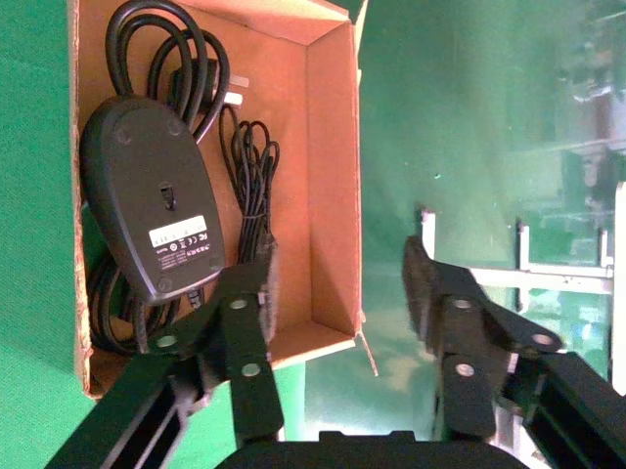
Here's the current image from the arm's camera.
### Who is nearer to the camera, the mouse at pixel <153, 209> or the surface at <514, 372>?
the surface at <514, 372>

